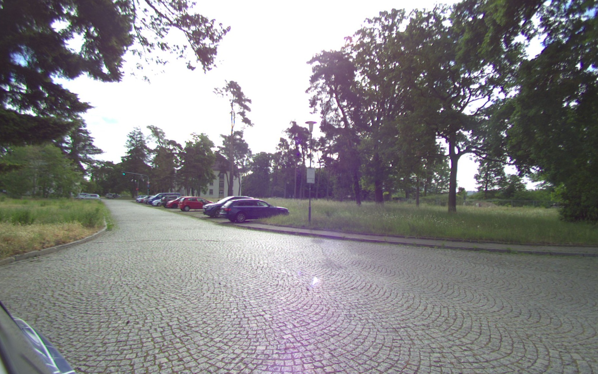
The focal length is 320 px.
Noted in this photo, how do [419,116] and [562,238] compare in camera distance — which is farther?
[419,116]

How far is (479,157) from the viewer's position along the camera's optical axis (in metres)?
30.7

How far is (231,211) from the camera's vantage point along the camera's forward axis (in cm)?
1920

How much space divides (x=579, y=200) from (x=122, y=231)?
27605 mm

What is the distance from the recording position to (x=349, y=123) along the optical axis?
125 ft

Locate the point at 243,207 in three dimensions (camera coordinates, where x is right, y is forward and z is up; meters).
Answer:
(-3.43, 19.73, -1.21)

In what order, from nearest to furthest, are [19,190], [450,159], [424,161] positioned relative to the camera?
[450,159] → [424,161] → [19,190]

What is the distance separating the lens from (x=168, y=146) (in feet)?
241

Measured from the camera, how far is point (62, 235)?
34.5ft

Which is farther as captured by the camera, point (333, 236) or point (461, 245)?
point (333, 236)

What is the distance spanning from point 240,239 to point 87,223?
23.8 ft

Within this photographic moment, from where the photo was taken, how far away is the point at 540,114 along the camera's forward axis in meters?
11.2

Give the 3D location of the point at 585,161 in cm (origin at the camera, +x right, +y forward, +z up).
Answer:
(1524, 1713, 131)

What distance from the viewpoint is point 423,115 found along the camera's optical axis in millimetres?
22464

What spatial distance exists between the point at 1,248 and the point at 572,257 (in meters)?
15.6

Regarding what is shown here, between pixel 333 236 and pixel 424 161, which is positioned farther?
pixel 424 161

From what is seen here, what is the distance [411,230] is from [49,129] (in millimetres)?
13006

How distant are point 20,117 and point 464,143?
28173 millimetres

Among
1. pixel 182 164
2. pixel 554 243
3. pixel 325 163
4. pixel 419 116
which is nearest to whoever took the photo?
pixel 554 243

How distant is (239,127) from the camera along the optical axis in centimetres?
5730

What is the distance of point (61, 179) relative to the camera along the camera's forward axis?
61.5 metres

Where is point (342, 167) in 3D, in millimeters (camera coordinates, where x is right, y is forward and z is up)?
(5398, 39728, 2287)

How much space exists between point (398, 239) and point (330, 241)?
2948 mm
